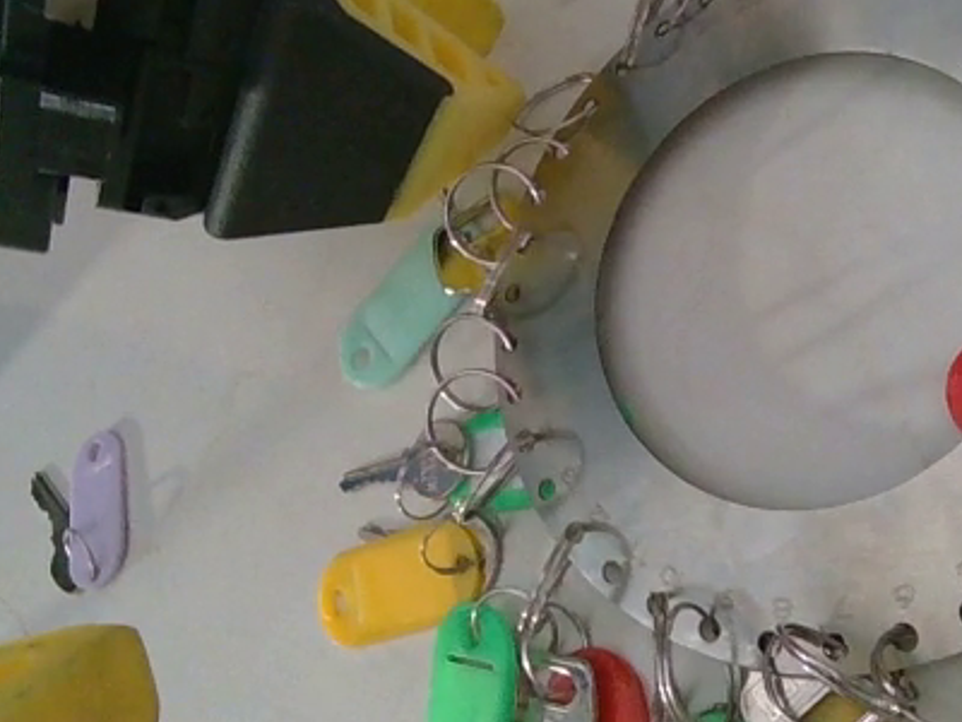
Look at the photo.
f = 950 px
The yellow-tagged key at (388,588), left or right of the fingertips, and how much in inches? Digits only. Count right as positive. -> -2.0
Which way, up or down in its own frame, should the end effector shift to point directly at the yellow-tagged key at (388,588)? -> down
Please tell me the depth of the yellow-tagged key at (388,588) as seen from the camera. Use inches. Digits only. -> 8.2
